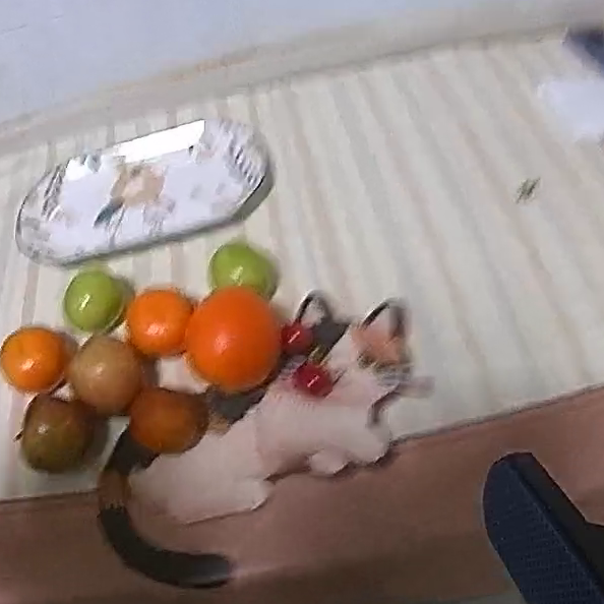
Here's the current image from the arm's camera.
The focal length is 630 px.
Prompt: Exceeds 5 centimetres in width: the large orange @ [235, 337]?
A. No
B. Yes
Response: B. Yes

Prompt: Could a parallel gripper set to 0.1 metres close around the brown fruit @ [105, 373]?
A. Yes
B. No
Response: A. Yes

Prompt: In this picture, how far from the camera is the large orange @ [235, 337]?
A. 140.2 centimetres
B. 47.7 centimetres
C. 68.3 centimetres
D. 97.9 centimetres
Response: B. 47.7 centimetres

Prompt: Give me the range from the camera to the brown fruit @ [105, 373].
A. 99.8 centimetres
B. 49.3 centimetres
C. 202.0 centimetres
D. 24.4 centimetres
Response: B. 49.3 centimetres

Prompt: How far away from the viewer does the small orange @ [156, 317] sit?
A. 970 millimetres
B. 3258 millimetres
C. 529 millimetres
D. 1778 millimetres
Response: C. 529 millimetres

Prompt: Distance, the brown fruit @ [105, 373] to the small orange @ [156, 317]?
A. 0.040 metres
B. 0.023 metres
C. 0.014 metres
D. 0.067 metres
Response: D. 0.067 metres

